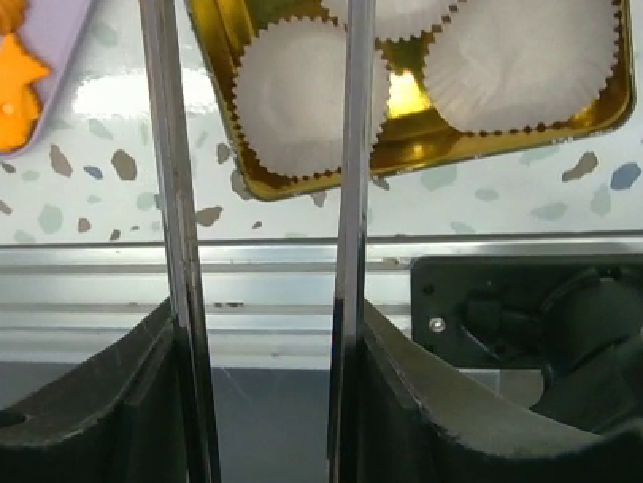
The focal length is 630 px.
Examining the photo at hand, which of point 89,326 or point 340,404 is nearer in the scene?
point 340,404

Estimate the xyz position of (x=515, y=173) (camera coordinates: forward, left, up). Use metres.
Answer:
(0.329, -0.099, 0.035)

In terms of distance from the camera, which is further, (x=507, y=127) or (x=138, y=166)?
(x=138, y=166)

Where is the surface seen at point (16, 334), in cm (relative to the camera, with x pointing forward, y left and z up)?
(41.4, 20.9, -6.4)

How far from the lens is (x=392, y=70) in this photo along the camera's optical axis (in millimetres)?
289

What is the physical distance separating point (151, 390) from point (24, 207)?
1.082ft

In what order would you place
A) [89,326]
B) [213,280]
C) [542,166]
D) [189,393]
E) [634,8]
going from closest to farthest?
1. [189,393]
2. [634,8]
3. [542,166]
4. [213,280]
5. [89,326]

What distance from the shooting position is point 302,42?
283mm

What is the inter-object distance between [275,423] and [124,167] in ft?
0.643

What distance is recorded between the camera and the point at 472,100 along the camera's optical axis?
0.300 metres

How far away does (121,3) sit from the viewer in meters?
0.310

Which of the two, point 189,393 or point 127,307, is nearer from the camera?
point 189,393

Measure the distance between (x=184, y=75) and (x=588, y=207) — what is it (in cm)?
22.1

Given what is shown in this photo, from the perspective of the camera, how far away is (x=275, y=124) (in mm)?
312

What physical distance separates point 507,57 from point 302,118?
0.330ft

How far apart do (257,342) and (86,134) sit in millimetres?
162

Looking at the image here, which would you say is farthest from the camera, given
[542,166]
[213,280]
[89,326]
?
[89,326]

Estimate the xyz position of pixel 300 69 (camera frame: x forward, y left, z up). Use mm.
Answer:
(297, 10, 82)

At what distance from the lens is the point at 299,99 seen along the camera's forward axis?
312 mm

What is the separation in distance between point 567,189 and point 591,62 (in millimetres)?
75

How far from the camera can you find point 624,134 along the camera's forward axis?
31.3 cm

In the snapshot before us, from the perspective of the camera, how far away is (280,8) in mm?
282

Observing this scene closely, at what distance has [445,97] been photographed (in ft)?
0.974
